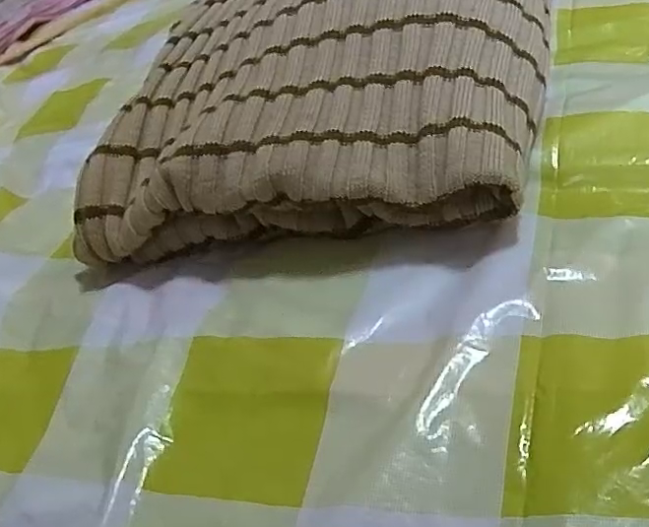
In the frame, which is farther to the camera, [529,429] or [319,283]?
[319,283]

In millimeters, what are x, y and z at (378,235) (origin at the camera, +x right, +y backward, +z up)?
(20, -270, 10)

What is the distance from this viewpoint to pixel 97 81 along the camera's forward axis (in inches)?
18.94

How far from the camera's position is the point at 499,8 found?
278 mm

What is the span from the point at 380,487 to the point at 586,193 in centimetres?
13.0

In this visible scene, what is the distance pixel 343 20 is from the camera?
0.943 feet

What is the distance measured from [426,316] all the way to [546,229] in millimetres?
53

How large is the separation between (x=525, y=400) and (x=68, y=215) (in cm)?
25.9

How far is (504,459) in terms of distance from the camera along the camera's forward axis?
18.4cm

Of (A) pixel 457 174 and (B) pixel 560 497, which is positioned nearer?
(B) pixel 560 497

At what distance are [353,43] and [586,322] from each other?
14.1 centimetres

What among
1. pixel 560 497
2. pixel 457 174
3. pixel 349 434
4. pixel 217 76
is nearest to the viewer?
pixel 560 497

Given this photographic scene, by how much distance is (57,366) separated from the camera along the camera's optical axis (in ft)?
0.90

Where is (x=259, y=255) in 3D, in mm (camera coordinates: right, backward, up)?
(-25, -287, 3)

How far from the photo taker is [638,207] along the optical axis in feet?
0.78

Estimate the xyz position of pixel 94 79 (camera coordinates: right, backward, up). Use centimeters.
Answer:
(-16.4, -48.9, 13.1)

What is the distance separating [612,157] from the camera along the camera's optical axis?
0.26 m

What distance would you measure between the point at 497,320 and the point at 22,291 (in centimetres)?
22.2

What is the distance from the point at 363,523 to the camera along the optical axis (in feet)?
0.61

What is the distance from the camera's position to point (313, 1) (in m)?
0.30

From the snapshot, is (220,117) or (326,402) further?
(220,117)

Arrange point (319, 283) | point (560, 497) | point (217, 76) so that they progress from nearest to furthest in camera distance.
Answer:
point (560, 497) → point (319, 283) → point (217, 76)

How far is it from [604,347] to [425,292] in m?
0.06
